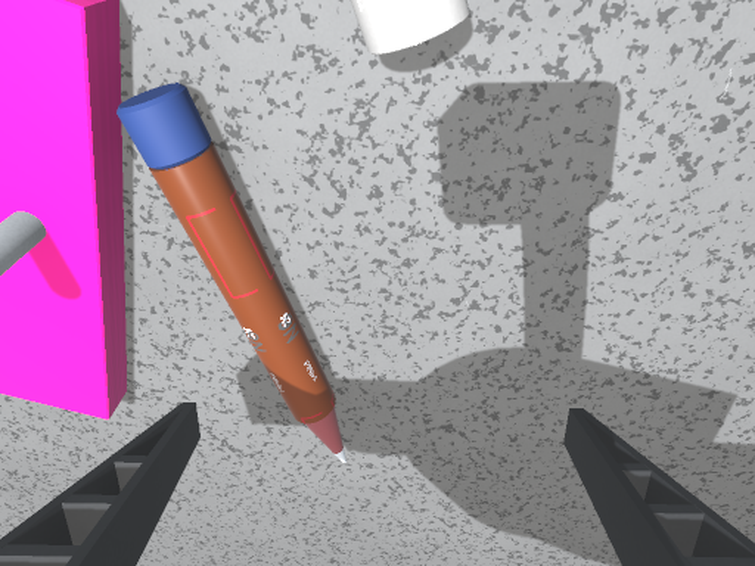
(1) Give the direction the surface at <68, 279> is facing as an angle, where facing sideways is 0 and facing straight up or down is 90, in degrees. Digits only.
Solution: 90
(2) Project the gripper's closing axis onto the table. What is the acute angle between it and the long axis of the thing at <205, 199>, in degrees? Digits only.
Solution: 75
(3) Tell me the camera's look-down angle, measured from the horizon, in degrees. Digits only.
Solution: 52
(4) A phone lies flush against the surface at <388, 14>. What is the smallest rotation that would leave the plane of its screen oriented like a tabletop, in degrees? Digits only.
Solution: 19
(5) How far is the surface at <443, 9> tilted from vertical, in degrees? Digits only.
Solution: 54
